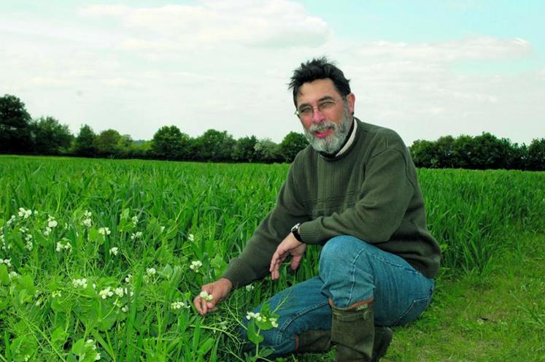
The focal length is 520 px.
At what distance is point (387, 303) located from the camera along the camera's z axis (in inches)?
106

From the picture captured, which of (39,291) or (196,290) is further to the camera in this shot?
(196,290)

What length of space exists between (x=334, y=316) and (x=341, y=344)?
5.5 inches

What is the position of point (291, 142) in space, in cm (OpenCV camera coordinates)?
(142, -287, 3897)

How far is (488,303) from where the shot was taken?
15.7 feet

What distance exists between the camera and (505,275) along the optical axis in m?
5.63

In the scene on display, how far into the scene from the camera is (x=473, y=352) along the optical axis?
3.76 m

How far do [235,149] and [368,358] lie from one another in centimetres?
3780

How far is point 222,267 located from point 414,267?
1040mm

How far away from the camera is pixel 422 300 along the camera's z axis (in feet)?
9.23

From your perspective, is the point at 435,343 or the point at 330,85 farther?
the point at 435,343

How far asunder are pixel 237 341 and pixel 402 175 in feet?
4.01

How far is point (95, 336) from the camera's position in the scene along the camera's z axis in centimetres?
211

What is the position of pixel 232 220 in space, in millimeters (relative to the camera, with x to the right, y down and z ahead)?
(-275, 267, 3564)

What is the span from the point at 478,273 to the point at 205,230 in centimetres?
332

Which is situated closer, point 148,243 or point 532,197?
point 148,243

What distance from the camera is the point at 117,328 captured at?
2264 mm

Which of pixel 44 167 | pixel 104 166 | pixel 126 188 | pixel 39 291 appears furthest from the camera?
pixel 104 166

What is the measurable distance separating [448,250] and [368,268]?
10.4ft

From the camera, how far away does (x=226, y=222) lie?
3.60m

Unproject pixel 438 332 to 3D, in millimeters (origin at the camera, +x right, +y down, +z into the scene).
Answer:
(1307, 1189, 4086)

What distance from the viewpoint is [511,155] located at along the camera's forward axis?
1292 inches

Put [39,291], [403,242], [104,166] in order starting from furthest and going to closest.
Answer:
[104,166]
[403,242]
[39,291]
